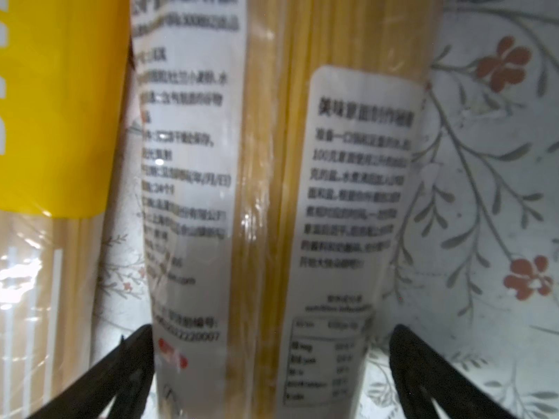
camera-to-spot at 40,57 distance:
0.06 m
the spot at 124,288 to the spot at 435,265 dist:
0.13 m
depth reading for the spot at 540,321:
0.10 m
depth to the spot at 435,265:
0.09 m
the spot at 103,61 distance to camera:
0.07 m
